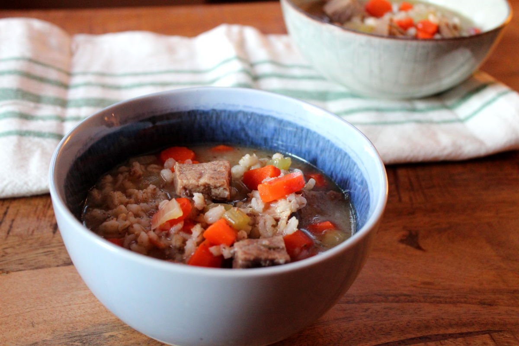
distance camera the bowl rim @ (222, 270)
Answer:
Approximately 289 mm.
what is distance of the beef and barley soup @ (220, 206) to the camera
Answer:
Approximately 358 mm.
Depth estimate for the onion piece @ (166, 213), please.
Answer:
Approximately 350 mm.
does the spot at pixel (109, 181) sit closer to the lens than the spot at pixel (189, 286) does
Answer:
No.
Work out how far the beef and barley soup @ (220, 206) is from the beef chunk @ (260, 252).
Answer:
Approximately 45 mm.
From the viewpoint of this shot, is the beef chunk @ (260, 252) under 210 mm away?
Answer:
No.
